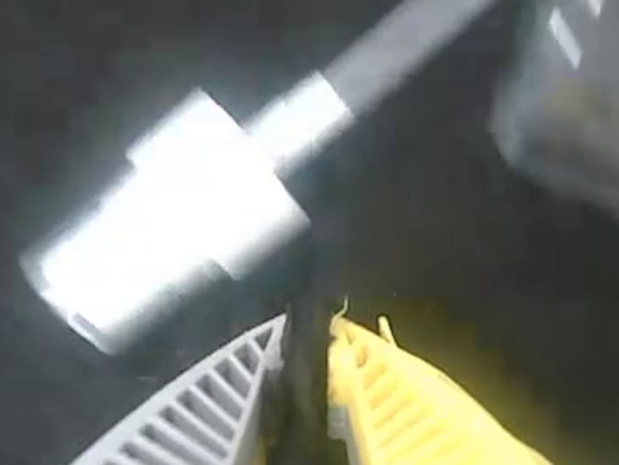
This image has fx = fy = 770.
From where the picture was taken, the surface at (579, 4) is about 16cm away.
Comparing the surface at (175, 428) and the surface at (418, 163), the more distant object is the surface at (418, 163).
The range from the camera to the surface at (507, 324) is 15cm.
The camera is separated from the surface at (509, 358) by 15cm.
